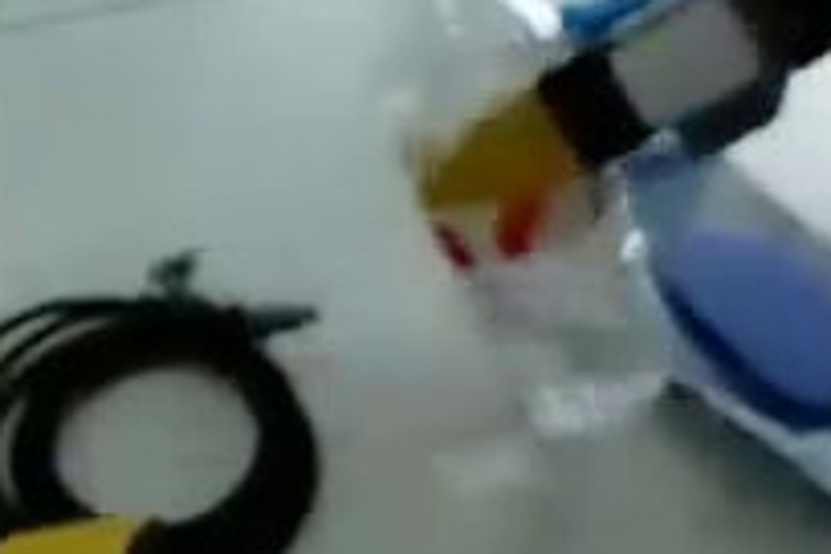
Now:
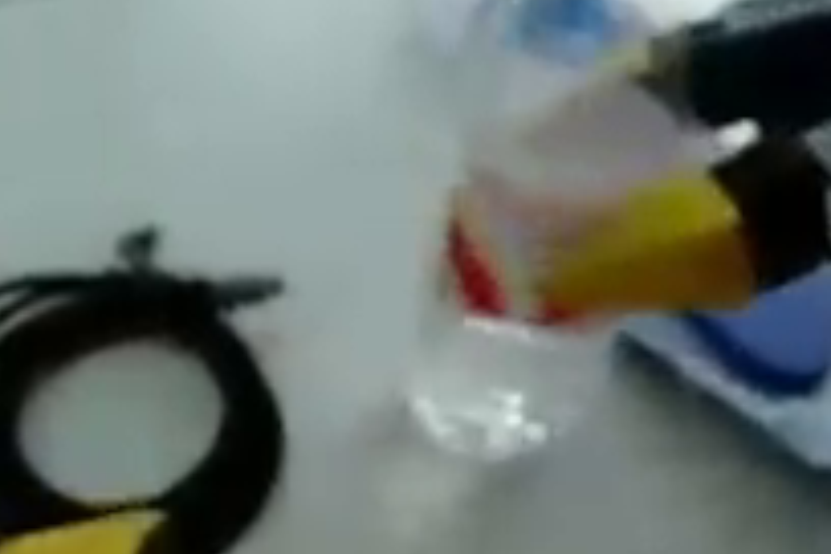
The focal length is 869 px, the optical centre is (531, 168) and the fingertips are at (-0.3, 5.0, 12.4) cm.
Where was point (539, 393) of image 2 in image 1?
[573, 426]
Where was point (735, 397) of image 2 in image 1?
[760, 429]
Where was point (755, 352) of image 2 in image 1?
[776, 383]
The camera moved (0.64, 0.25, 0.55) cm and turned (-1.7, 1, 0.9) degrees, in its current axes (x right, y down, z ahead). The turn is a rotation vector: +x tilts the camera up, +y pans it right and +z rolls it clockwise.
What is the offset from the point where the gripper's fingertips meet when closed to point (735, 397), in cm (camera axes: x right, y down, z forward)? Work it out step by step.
Match in image 1: (760, 429)
Lens distortion: too large to triangulate
Depth by eye ≈ 28.0 cm
Right of the camera ≈ 6.9 cm
Down from the camera ≈ 7.7 cm
From the fingertips = (right, down, depth) − fingertips = (6.9, 7.7, 28.0) − (-0.3, 5.0, 12.4) = (7.2, 2.7, 15.6) cm
Between the fingers? no
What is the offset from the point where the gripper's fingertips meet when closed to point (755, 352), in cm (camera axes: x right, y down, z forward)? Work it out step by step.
Match in image 1: (776, 383)
Lens distortion: too large to triangulate
Depth by eye ≈ 29.8 cm
Right of the camera ≈ 8.0 cm
Down from the camera ≈ 6.6 cm
From the fingertips = (right, down, depth) − fingertips = (8.0, 6.6, 29.8) − (-0.3, 5.0, 12.4) = (8.3, 1.6, 17.4) cm
Between the fingers? no
